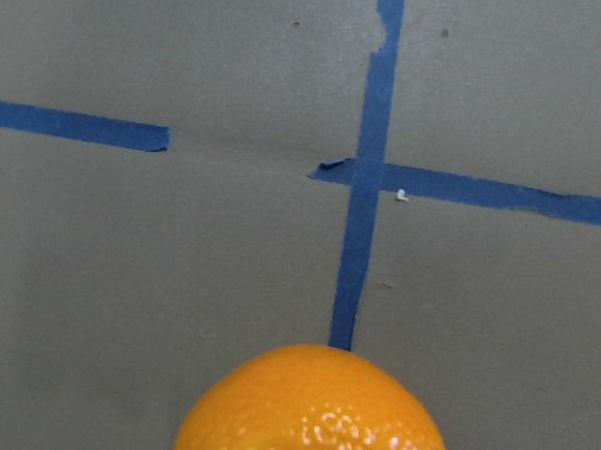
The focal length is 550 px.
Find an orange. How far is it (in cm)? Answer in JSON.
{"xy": [302, 400], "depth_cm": 13.7}
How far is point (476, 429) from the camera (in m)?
0.18
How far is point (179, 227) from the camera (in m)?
0.19
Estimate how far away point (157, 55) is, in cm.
20.4
